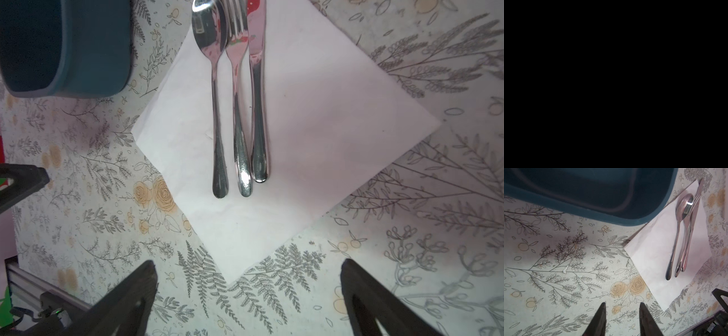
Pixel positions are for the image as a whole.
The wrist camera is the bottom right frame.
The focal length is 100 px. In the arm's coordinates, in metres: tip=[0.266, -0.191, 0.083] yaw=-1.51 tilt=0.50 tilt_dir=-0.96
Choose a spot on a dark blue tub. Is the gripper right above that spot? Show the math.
Dark blue tub: at (592, 186)
Spot straight below the gripper: (602, 274)
Gap right in the picture ≈ -0.010 m
Gap up in the picture ≈ 0.116 m
Picture right, in the arm's axes = (cos(yaw), sin(yaw)) = (cos(-1.51), sin(-1.51)) = (0.061, -0.998)
Picture up, in the arm's axes = (-sin(yaw), cos(yaw)) = (0.998, 0.061)
Move = gap right × picture right + gap up × picture up = -0.010 × (0.061, -0.998) + 0.116 × (0.998, 0.061) = (0.115, 0.017) m
Goal = tip + move = (0.266, -0.191) + (0.115, 0.017) = (0.381, -0.174) m
Length of the move = √(0.115² + 0.017²) = 0.116 m
Lined up (within 0.02 m)? 0.116 ≥ 0.02, so no
